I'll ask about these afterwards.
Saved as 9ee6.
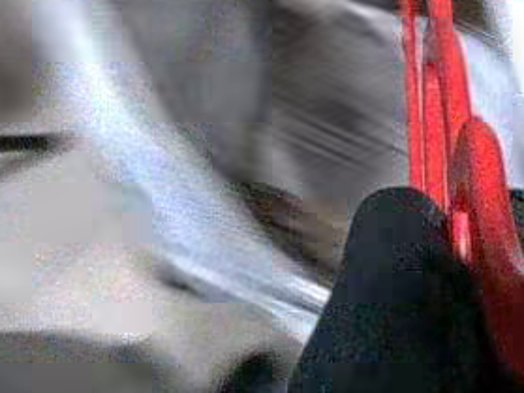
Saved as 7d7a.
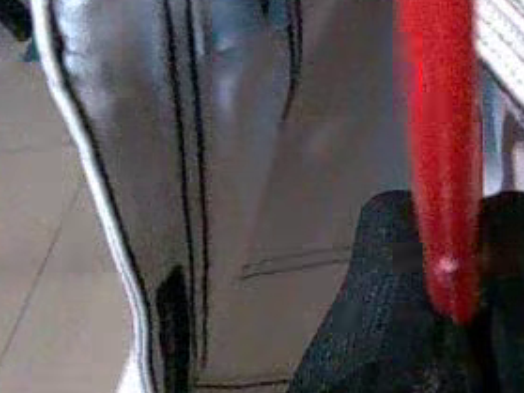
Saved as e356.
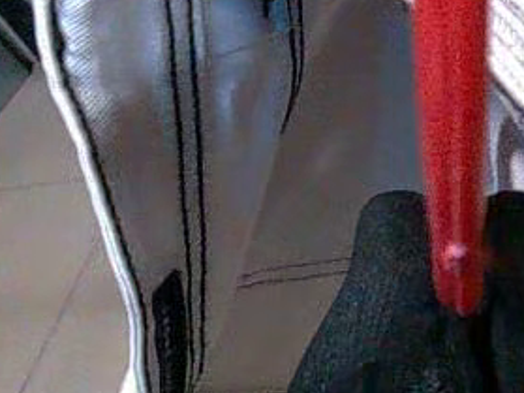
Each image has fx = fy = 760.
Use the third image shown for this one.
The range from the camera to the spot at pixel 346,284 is 7 centimetres.
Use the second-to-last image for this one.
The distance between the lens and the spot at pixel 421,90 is 6 centimetres.
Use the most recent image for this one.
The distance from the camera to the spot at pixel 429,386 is 6 centimetres.
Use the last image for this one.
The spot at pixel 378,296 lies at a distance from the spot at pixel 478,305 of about 1 centimetre.
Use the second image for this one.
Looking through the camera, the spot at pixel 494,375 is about 6 centimetres away.
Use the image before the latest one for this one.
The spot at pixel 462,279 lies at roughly 6 centimetres from the camera.
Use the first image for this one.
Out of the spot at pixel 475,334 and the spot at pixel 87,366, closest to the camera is the spot at pixel 475,334.
